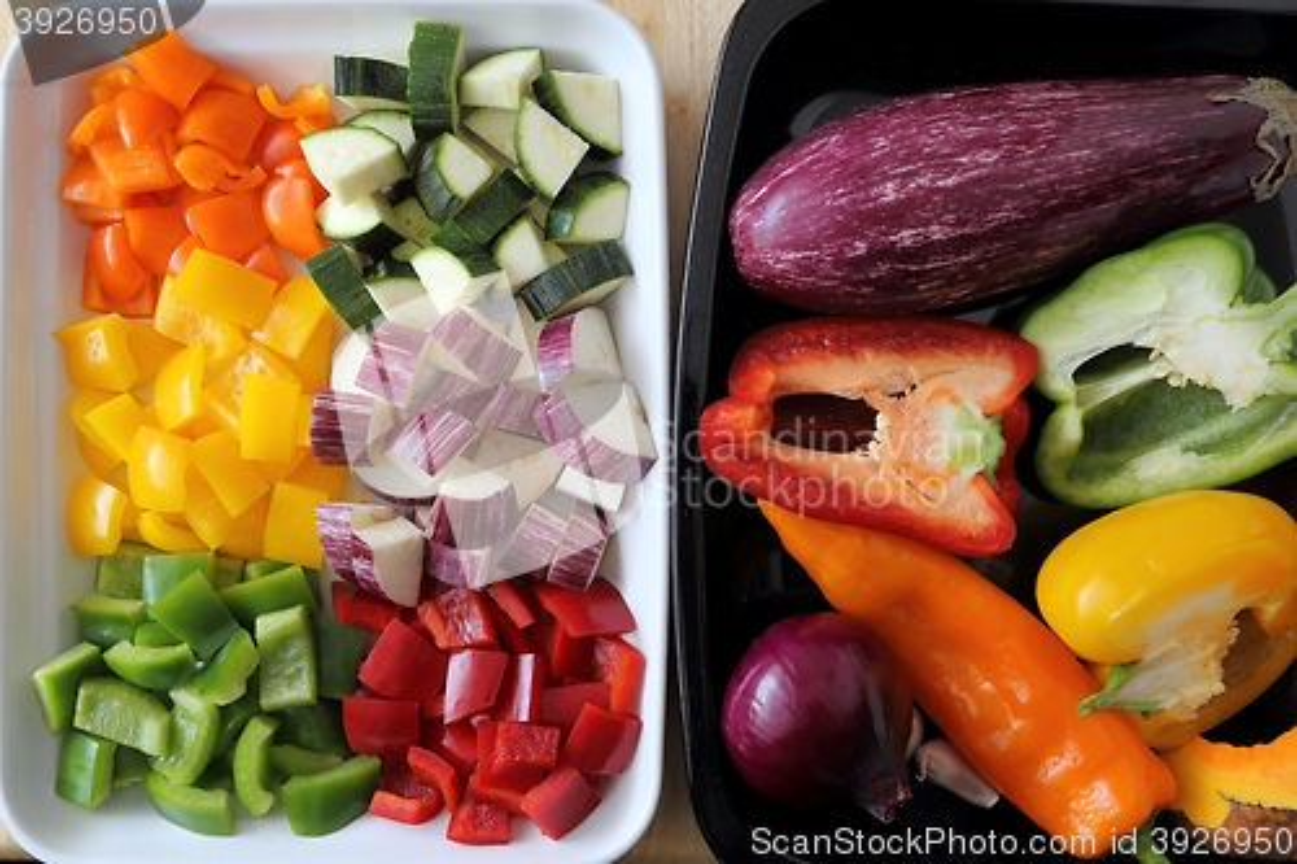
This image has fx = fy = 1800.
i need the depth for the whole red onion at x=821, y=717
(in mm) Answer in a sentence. Measured from the camera, the whole red onion at x=821, y=717 is 529mm away.
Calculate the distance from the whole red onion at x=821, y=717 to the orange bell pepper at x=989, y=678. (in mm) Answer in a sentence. The segment joining the whole red onion at x=821, y=717 and the orange bell pepper at x=989, y=678 has a length of 59mm.
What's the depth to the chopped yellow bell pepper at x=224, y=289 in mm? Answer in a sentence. The camera sees the chopped yellow bell pepper at x=224, y=289 at a depth of 557mm.
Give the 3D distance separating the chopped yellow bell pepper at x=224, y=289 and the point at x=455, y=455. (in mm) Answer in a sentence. The chopped yellow bell pepper at x=224, y=289 and the point at x=455, y=455 are 89mm apart.
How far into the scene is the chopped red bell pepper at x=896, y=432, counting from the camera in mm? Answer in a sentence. The distance between the camera and the chopped red bell pepper at x=896, y=432 comes out to 541mm.
